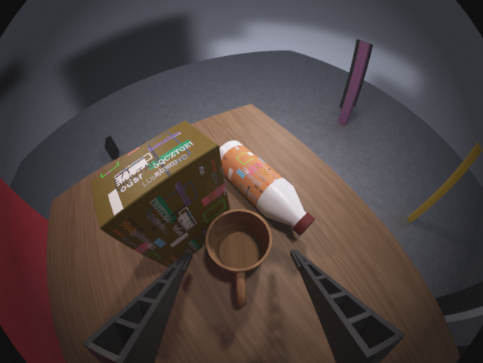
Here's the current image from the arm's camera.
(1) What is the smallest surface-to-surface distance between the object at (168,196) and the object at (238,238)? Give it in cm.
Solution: 0.4
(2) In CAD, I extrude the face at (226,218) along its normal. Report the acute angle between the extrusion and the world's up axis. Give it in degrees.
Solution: 87
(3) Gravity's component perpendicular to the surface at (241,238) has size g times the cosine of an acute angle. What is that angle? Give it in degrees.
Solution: 0
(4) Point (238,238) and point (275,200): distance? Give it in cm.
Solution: 7.3
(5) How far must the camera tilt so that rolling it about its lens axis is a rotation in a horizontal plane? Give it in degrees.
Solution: 37
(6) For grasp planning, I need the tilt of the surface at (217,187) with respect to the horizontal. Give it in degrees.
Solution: 90
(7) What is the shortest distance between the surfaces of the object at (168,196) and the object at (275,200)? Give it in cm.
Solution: 3.4
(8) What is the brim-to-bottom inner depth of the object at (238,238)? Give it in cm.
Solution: 5.5
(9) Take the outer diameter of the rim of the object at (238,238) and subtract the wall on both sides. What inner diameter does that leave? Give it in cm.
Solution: 6.5
